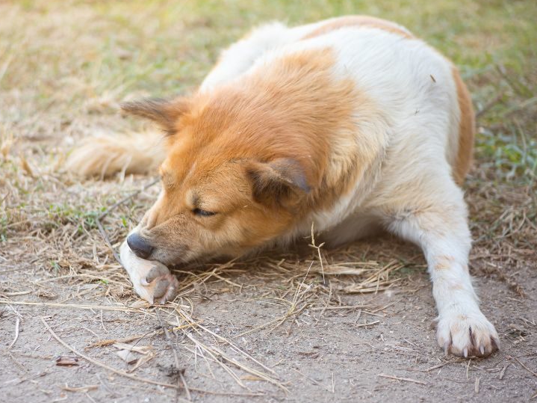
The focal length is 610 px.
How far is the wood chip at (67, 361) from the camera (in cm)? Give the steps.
Opposite edges: (55, 361), (78, 361)
Physical span: about 10.1 cm
Span in pixels = 78 - 55 = 23 px
Distance = focal length * physical span / span in pixels = 610 * 10.1 / 23 = 267.9 cm
